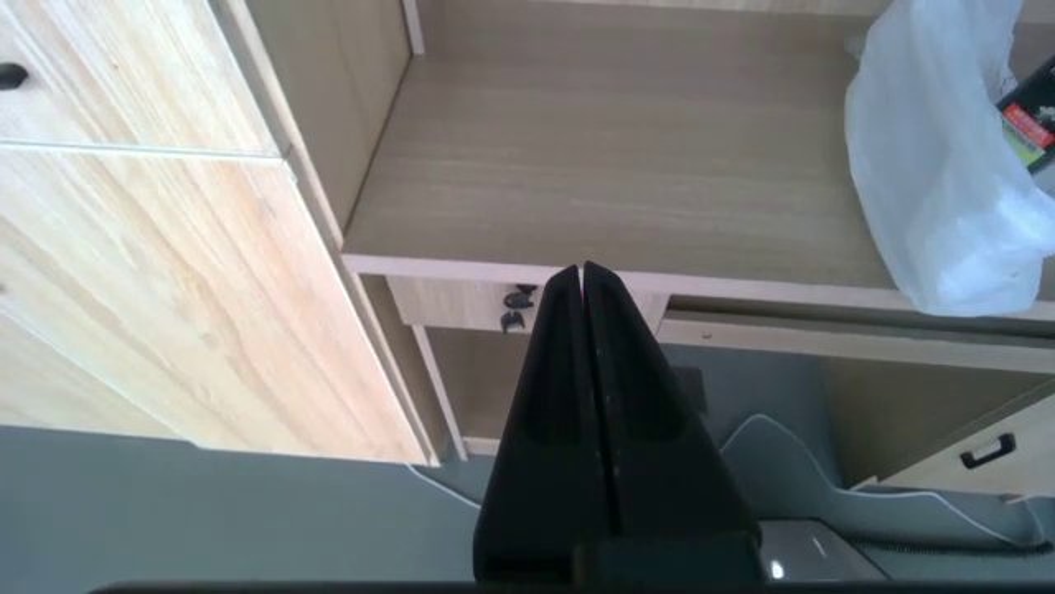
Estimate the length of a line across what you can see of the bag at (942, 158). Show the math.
Actual span ~ 13.5 cm
Edges: (853, 174), (1009, 147)
Apparent span = sqrt((1009 - 853)**2 + (174 - 147)**2) = 158 px
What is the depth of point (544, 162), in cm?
57.7
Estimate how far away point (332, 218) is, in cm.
49.8
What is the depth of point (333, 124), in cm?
48.2
